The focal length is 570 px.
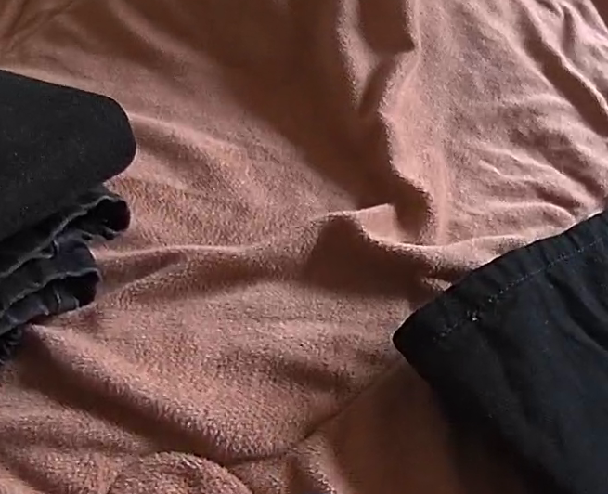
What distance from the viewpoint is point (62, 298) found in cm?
19.6

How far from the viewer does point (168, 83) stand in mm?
309

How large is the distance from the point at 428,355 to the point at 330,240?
67 millimetres

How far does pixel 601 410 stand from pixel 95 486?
0.171m

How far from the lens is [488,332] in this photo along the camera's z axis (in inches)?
7.12

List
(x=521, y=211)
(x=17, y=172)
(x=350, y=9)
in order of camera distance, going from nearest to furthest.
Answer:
1. (x=17, y=172)
2. (x=521, y=211)
3. (x=350, y=9)

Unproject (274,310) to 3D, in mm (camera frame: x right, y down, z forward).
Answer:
(-11, 23, 212)

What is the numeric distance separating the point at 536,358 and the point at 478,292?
3.1 centimetres

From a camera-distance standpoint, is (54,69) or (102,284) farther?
(54,69)

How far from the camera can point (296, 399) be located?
0.609ft

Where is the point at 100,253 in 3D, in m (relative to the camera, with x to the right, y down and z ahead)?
(-0.083, 0.000, 0.220)

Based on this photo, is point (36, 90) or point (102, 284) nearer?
point (36, 90)

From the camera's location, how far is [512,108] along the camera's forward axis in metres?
0.326

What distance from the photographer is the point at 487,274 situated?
0.198 m

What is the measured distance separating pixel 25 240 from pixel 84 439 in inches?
2.62

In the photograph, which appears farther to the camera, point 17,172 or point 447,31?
point 447,31

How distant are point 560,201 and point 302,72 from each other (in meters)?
0.159

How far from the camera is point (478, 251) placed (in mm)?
235

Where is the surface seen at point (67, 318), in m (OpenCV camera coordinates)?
(-0.090, 0.022, 0.199)

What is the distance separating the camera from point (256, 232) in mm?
239

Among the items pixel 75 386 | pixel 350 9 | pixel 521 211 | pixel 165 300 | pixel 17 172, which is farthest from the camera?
pixel 350 9

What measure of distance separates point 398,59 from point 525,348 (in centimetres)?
18.9

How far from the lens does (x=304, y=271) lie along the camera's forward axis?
0.730 feet
